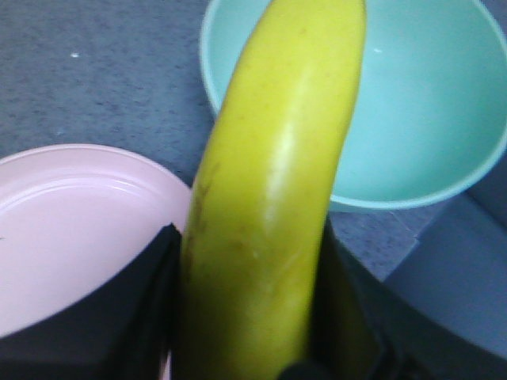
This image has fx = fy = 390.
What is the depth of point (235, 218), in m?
0.094
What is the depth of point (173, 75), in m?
0.318
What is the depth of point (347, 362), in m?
0.085
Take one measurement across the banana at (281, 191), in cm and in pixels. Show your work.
Actual span ≈ 3.6 cm
Edge pixels: (197, 175), (328, 201)
Span in pixels = √((328 − 197)² + (201 − 175)²) = 134 px
